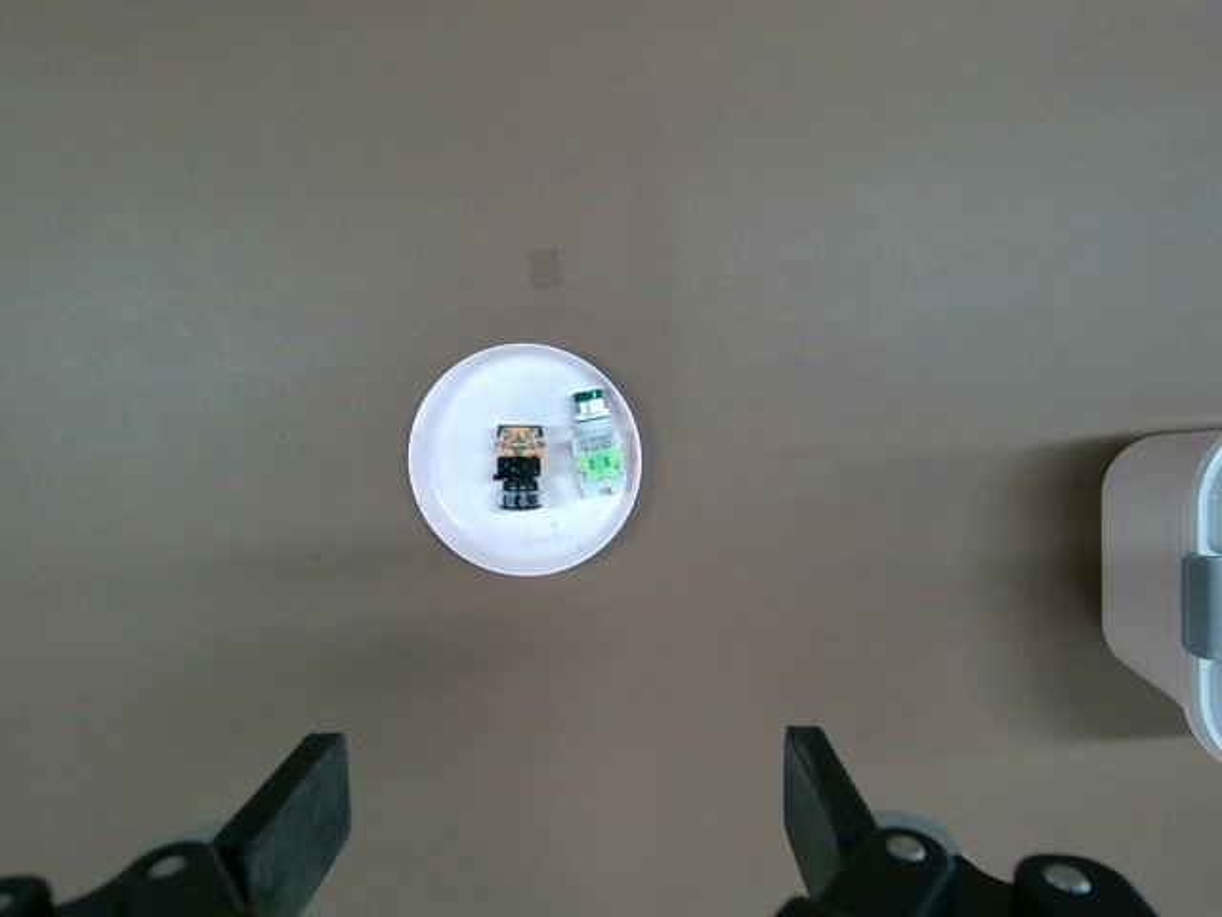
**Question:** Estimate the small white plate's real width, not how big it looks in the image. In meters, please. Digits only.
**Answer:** 0.186

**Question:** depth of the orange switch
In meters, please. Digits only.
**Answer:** 0.579

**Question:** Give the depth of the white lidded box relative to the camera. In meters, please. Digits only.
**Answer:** 0.499

